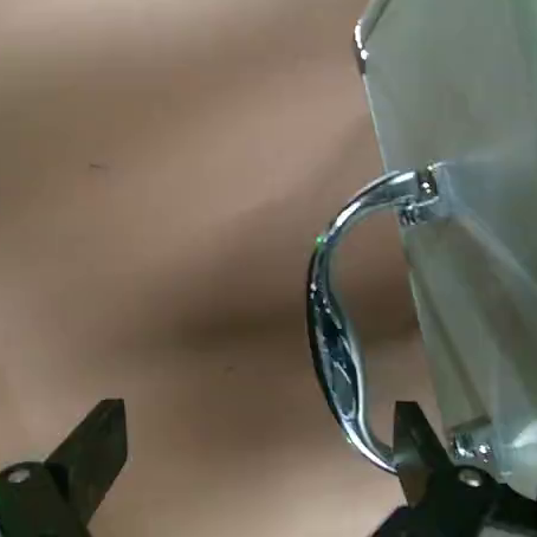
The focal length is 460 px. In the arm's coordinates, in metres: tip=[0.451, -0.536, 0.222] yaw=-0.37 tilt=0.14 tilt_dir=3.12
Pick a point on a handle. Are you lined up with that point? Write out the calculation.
Handle: at (334, 336)
Going straight down, the gripper lands at: (318, 274)
Offset right in the image ≈ 0.023 m
Offset up in the image ≈ 0.019 m (measured in the arm's xy plane; from this camera angle, the point appears below the landing spot)
Image right, in the arm's axes = (cos(yaw), sin(yaw)) = (cos(-0.37), sin(-0.37)) = (0.932, -0.362)
Image up, in the arm's axes = (-sin(yaw), cos(yaw)) = (0.362, 0.932)
Move = offset right × image right + offset up × image up = 0.023 × (0.932, -0.362) + 0.019 × (0.362, 0.932) = (0.028, 0.009) m
Target = tip + move = (0.451, -0.536) + (0.028, 0.009) = (0.479, -0.527) m
Distance to move = √(0.028² + 0.009²) = 0.029 m
Lined up (within 0.02 m)? 0.029 ≥ 0.02, so no
